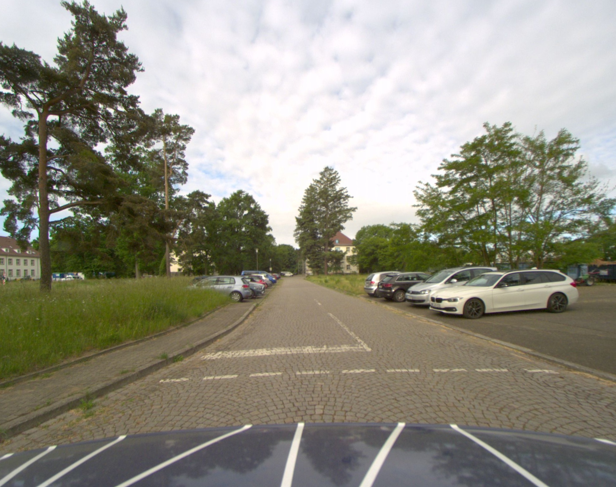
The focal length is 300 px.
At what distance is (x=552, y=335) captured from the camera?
284 inches

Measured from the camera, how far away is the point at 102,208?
18.5 meters

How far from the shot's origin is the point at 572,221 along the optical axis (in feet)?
63.0

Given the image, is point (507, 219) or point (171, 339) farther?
point (507, 219)

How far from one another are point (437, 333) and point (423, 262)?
39.0 feet

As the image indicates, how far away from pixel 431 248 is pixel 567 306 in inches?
406

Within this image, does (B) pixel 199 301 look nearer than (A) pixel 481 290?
No

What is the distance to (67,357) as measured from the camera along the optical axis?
4970mm

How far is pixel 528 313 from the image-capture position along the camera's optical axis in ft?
30.7

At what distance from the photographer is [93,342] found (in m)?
5.72

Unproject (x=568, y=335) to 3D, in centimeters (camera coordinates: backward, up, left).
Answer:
(-714, -223, -627)

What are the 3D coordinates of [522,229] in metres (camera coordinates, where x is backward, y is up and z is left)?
(-17.91, 0.73, -12.47)

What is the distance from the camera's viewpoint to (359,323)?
372 inches

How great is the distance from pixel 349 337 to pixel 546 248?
757 inches

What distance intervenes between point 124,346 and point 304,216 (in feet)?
247

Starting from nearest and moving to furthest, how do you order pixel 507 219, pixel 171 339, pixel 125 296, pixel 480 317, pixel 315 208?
1. pixel 171 339
2. pixel 125 296
3. pixel 480 317
4. pixel 507 219
5. pixel 315 208

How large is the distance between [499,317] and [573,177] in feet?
42.6

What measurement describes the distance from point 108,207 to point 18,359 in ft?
46.7

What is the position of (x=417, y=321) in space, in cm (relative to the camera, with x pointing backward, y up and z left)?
(-1035, -277, -383)

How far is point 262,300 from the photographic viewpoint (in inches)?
707

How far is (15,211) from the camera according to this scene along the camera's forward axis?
5076cm

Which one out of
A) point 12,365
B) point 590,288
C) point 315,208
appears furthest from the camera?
point 315,208
